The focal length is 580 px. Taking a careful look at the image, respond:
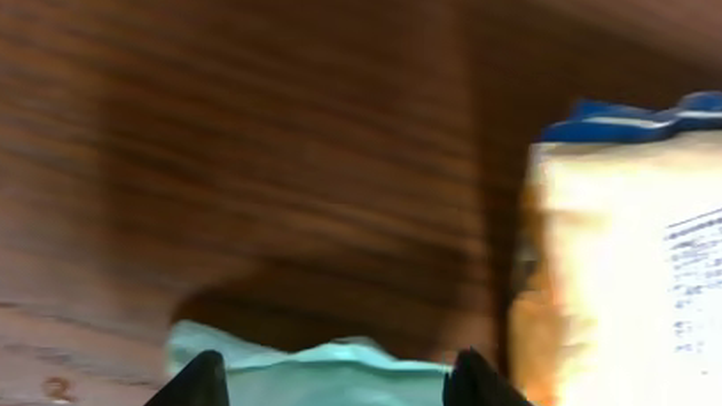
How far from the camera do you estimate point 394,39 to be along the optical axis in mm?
149

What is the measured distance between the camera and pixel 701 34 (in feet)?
0.614

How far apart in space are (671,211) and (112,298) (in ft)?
0.405

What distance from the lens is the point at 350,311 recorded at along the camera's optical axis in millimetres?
151

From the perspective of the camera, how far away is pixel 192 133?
13.2 cm

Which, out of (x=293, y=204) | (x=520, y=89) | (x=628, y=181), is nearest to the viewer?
(x=628, y=181)

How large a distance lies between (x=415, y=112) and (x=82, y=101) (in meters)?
0.081

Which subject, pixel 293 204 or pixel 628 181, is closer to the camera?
pixel 628 181

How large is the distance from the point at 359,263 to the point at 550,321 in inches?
1.93

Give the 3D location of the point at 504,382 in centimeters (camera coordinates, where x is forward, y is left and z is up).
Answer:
(8.2, -2.0, -2.5)

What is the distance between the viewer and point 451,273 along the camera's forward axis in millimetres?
161

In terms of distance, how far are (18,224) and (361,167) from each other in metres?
0.080

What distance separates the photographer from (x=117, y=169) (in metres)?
0.127

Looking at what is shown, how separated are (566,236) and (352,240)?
5.4cm

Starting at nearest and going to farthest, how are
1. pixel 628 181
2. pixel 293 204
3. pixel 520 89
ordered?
pixel 628 181 → pixel 293 204 → pixel 520 89

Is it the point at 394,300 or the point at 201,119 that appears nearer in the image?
the point at 201,119

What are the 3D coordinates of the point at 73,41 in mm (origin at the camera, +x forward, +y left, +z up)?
(121, 63, 35)

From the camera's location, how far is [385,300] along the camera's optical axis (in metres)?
0.155

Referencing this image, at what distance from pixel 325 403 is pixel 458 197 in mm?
66

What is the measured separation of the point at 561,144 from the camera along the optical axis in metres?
0.120

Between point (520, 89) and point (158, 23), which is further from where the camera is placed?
point (520, 89)

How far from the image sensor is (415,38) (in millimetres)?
151

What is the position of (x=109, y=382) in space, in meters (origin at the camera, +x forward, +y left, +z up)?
(0.131, 0.058, -0.041)
